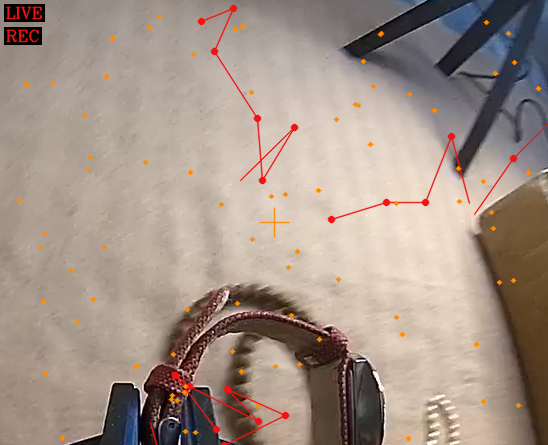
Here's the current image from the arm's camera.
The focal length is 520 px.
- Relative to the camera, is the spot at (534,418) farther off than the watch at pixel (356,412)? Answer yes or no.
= yes
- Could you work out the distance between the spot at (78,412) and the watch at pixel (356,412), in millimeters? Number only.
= 93
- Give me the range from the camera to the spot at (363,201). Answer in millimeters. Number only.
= 289
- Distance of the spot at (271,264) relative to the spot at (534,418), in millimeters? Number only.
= 196
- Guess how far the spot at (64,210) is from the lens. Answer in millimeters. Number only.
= 192
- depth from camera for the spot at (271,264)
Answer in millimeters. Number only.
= 231
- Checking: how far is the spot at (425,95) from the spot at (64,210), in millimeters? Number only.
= 318
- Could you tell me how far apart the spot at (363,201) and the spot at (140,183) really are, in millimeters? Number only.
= 129
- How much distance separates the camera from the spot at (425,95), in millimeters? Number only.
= 411
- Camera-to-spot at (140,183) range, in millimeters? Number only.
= 218
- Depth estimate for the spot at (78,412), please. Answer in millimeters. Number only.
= 156
